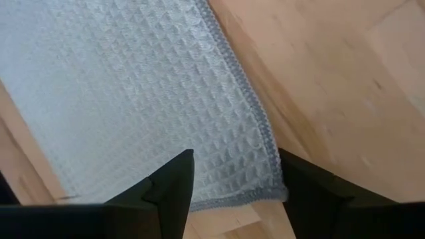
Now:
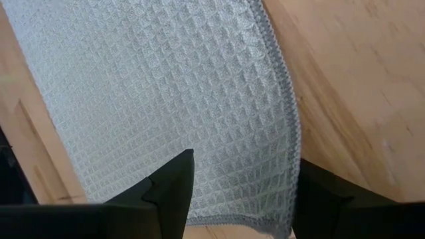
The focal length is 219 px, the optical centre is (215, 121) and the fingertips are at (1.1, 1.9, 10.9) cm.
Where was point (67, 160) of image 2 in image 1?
[50, 169]
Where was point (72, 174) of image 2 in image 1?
[56, 181]
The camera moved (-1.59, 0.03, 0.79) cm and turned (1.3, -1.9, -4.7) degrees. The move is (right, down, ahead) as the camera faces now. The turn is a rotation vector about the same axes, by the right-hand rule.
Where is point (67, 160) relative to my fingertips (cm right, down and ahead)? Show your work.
In image 1: (50, 169)
Lens distortion: small
With the camera's turn undone = (50, 169) rotated by (-1.3, 1.9, 4.7) degrees = (57, 160)
Parallax in x = 57 − 67 = -10 px
Pixels from centre = 57 − 215 = -158 px
Depth = (focal length × move right − pixels from centre × move ahead) ÷ parallax = (219 × (-1.59) − (-158) × 0.79) ÷ (-10) = (-348.21 − (-124.82)) ÷ (-10) = -223.39 ÷ (-10) = 22.3 cm
Right of the camera ≈ -15.3 cm
Down from the camera ≈ 4.1 cm
From the fingertips = (right, down, depth) − fingertips = (-15.3, 4.1, 22.3) − (1.1, 1.9, 10.9) = (-16.4, 2.2, 11.4) cm
If I closed now, would that point be between the fingertips? no
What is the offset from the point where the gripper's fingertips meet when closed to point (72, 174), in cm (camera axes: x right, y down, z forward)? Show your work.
In image 1: (56, 181)
Lens distortion: small
With the camera's turn undone = (56, 181) rotated by (-1.3, 1.9, 4.7) degrees = (62, 172)
Parallax in x = 62 − 72 = -10 px
Pixels from centre = 62 − 215 = -153 px
Depth = (focal length × move right − pixels from centre × move ahead) ÷ parallax = (219 × (-1.59) − (-153) × 0.79) ÷ (-10) = (-348.21 − (-120.87)) ÷ (-10) = -227.34 ÷ (-10) = 22.7 cm
Right of the camera ≈ -15.0 cm
Down from the camera ≈ 5.6 cm
From the fingertips = (right, down, depth) − fingertips = (-15.0, 5.6, 22.7) − (1.1, 1.9, 10.9) = (-16.1, 3.7, 11.8) cm
If I closed now, would that point be between the fingertips? no
